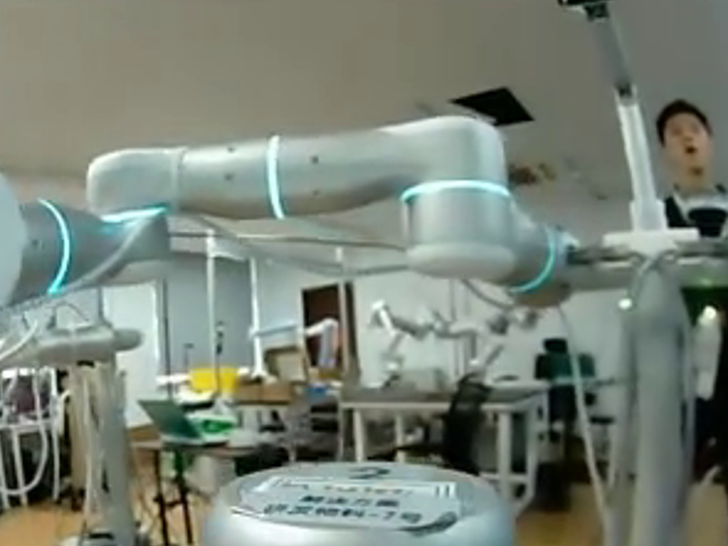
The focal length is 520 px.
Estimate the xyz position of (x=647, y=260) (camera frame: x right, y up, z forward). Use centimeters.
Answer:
(45.1, 4.4, 75.9)

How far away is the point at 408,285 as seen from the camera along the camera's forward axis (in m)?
5.197

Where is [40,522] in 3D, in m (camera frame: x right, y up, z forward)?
(-2.412, -1.649, 2.974)

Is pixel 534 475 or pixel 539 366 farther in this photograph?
pixel 539 366

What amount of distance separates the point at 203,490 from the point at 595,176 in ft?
13.932

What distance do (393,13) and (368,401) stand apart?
2385mm

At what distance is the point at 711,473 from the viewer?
0.945 m

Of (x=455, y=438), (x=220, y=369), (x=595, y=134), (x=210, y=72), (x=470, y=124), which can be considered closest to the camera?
(x=470, y=124)

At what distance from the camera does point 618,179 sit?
173.96 inches

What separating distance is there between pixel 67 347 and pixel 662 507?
70.65 inches

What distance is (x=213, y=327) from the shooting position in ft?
16.119

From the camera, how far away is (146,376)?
4580 mm

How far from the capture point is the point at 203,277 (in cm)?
510.0

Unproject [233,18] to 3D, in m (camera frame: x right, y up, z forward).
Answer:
(-0.600, 1.254, 2.246)

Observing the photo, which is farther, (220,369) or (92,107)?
(220,369)

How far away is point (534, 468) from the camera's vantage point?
3.193m

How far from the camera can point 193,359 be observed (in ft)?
15.916

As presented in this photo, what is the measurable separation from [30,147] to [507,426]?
11.636ft

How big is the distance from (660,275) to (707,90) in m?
2.641

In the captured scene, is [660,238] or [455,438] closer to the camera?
[660,238]

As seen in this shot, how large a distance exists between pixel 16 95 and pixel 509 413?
337.7 cm

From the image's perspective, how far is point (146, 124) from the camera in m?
3.133

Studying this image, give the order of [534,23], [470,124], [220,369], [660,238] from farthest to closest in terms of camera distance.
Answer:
[220,369] → [534,23] → [660,238] → [470,124]
